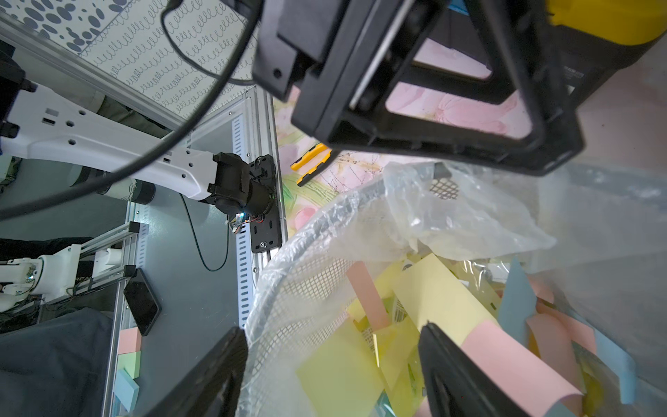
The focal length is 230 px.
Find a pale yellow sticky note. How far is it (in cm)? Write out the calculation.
Location: (434, 297)
Opposite edges: (418, 328), (463, 285)
Size in pixels = √((463 - 418)² + (328 - 285)²) = 62 px
Real size ≈ 5.0 cm
Distance from the camera = focal length × real size / size in pixels = 230 × 5.0 / 62 = 18.5 cm
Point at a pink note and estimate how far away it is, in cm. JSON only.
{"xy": [533, 385], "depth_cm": 12.4}
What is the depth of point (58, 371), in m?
0.58
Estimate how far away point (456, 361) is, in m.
0.07
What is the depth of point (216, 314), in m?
0.49
